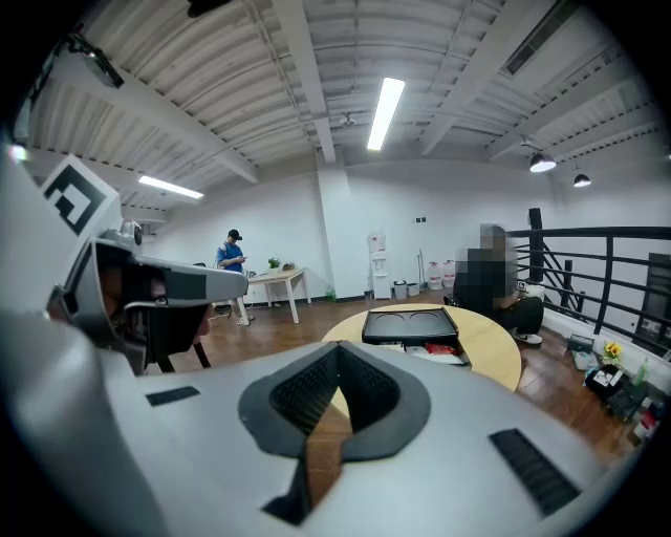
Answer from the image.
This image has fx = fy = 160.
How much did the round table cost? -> Can't tell from the photo
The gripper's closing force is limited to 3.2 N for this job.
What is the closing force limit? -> 3.2 N
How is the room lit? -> Brightly, by ceiling lights
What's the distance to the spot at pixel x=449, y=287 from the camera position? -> 2.65 m.
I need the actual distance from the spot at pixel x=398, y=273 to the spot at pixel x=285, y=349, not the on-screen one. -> 2.33 m.
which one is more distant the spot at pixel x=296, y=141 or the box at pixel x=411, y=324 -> The spot at pixel x=296, y=141.
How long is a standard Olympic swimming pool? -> 50 metres
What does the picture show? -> A fisheye view over a grey gripper shows a white-walled room with a round wooden table holding an open dark case, one person standing at the back and another, blurred out, seated by a black railing.
